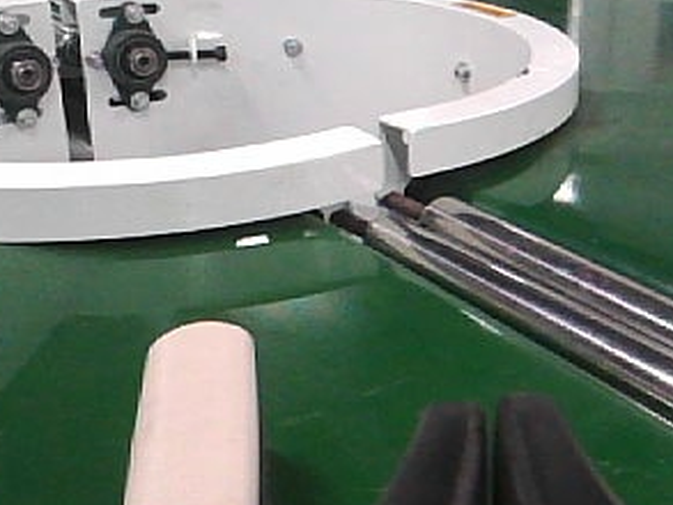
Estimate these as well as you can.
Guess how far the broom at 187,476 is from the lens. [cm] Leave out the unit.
33.9
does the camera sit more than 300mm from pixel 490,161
yes
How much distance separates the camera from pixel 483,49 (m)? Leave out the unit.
1.023
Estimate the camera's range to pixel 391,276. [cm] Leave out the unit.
60.0
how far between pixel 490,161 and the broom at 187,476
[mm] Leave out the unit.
479
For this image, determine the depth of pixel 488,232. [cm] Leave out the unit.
65.6
